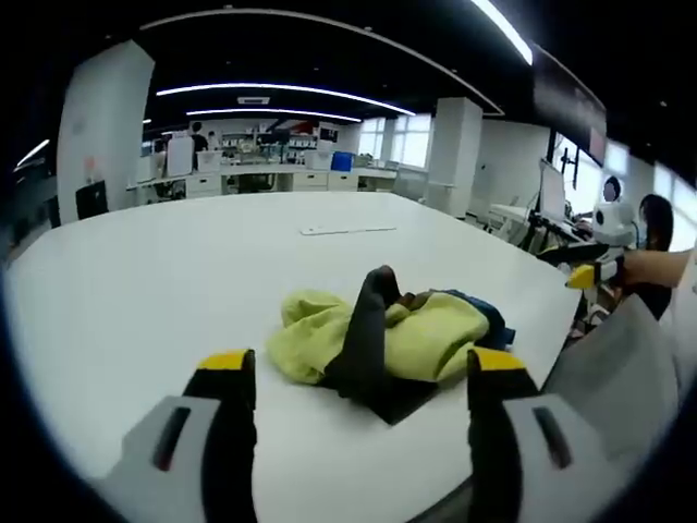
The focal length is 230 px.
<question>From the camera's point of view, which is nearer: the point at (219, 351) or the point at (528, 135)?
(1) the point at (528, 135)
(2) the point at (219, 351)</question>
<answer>(2) the point at (219, 351)</answer>
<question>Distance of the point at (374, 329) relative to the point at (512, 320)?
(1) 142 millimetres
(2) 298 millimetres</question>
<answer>(2) 298 millimetres</answer>
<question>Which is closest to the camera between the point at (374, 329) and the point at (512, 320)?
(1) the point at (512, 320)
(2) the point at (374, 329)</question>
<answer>(2) the point at (374, 329)</answer>
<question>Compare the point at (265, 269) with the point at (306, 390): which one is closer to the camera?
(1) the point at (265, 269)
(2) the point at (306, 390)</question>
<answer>(2) the point at (306, 390)</answer>
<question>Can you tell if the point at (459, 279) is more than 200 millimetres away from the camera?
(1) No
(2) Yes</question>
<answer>(2) Yes</answer>
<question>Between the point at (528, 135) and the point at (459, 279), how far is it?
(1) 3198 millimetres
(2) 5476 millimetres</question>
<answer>(2) 5476 millimetres</answer>
